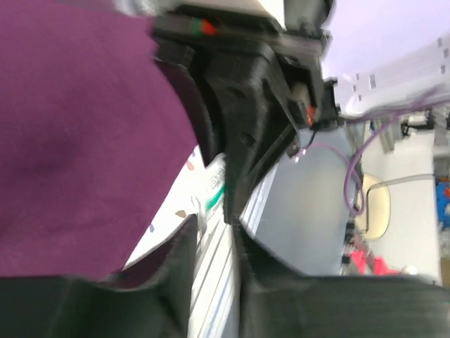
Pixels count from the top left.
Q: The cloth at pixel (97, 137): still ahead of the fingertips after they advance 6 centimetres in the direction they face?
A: yes
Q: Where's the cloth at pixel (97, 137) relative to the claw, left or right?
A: left
